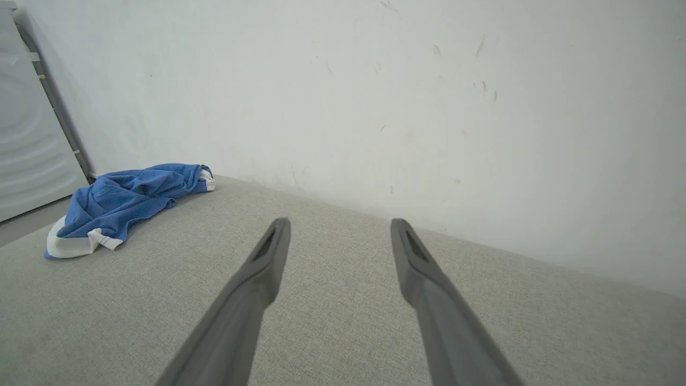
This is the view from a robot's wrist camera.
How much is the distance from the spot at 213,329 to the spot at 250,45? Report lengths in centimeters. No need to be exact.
64 centimeters
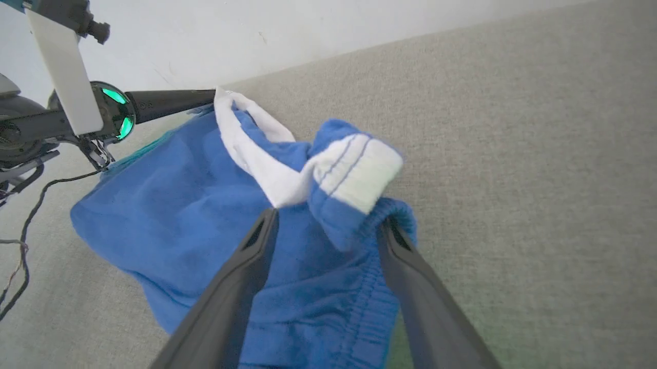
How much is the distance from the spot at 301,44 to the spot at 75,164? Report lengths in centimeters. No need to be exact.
38 centimeters
